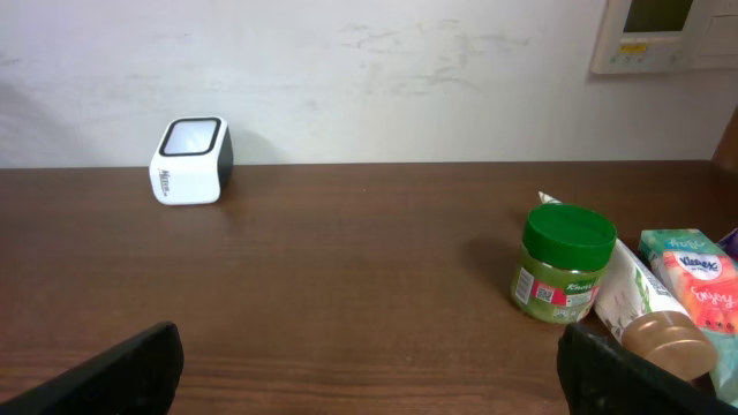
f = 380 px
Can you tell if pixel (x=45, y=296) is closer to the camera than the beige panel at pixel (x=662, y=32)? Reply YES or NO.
YES

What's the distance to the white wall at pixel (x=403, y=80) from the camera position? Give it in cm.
57 centimetres

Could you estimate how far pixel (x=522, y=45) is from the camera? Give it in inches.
21 inches

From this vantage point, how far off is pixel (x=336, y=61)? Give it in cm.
56 centimetres

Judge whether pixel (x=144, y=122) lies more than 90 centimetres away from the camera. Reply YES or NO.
NO

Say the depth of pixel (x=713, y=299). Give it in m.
0.29 metres

